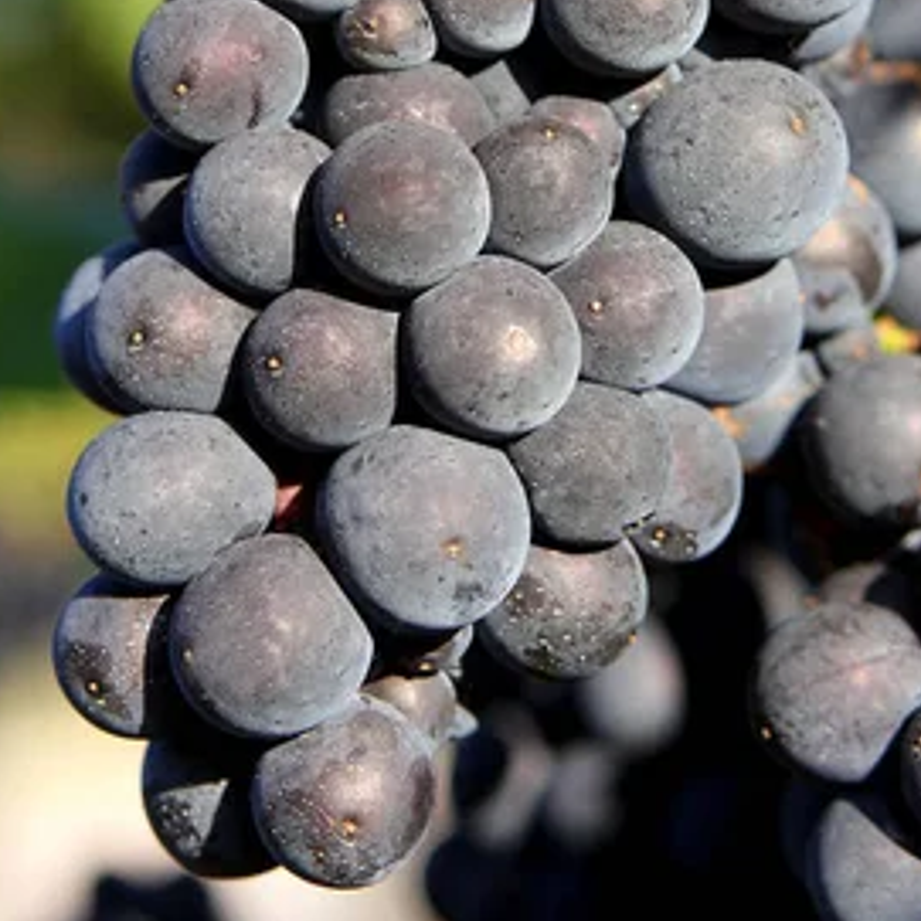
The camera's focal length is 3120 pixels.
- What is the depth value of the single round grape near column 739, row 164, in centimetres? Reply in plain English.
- From the viewpoint of this photo, the single round grape near column 739, row 164 is 22.2 cm away.
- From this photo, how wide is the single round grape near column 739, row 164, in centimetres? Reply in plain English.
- Side to side, the width of the single round grape near column 739, row 164 is about 1.6 cm.
